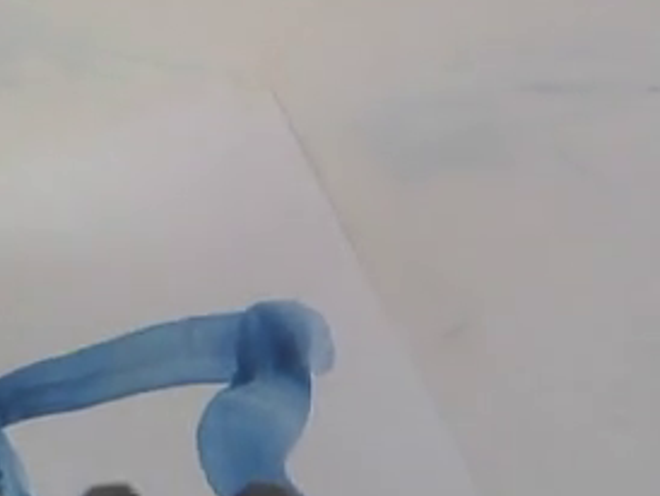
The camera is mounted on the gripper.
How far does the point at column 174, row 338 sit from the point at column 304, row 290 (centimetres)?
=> Around 4.9cm, point to point.
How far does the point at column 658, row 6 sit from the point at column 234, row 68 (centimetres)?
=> Around 16.4cm, point to point.
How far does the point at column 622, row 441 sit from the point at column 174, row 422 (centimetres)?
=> Around 14.1cm, point to point.
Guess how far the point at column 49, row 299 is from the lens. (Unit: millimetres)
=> Somewhere near 432mm.
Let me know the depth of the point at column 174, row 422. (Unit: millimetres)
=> The depth is 396mm.
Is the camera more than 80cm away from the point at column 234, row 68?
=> No.
